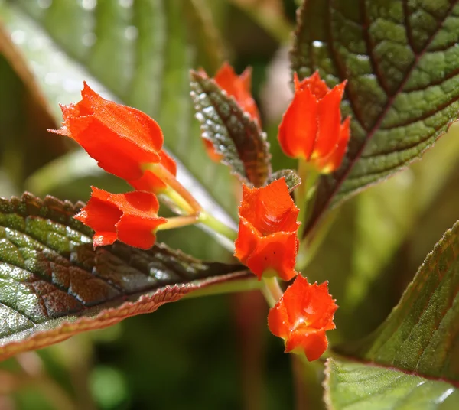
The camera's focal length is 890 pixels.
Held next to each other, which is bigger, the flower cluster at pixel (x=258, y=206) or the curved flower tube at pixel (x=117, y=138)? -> The flower cluster
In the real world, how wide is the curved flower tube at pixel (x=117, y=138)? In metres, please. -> Around 0.011 meters
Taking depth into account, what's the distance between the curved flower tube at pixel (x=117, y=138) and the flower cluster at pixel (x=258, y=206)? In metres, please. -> Around 0.027 meters
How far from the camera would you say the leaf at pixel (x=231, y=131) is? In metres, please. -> Around 0.170 meters
